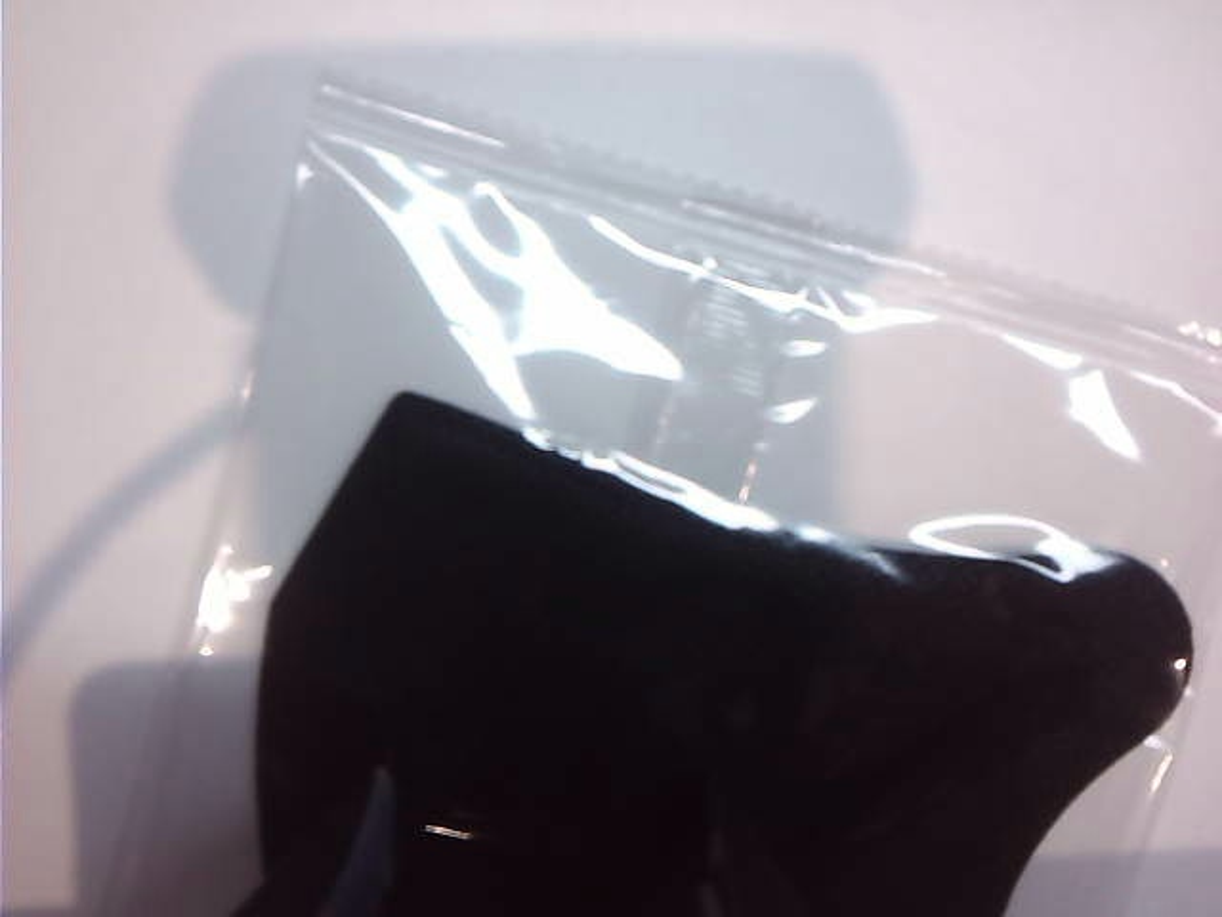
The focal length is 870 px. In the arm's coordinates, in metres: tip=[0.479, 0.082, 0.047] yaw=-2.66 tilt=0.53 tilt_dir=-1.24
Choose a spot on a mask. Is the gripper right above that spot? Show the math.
Mask: at (707, 705)
Where the gripper would land: (541, 782)
Offset right in the image: about 0.019 m
Offset up in the image: about 0.008 m
Image right, in the arm's axes = (cos(yaw), sin(yaw)) = (cos(-2.66), sin(-2.66)) = (-0.886, -0.463)
Image up, in the arm's axes = (-sin(yaw), cos(yaw)) = (0.463, -0.886)
Move = offset right * image right + offset up * image up = 0.019 * (-0.886, -0.463) + 0.008 * (0.463, -0.886) = (-0.013, -0.016) m
New position = tip + move = (0.479, 0.082) + (-0.013, -0.016) = (0.466, 0.066) m
Distance to move = sqrt((-0.013)^2 + (-0.016)^2) = 0.021 m
Lined up (within 0.02 m)? 0.021 >= 0.02, so no
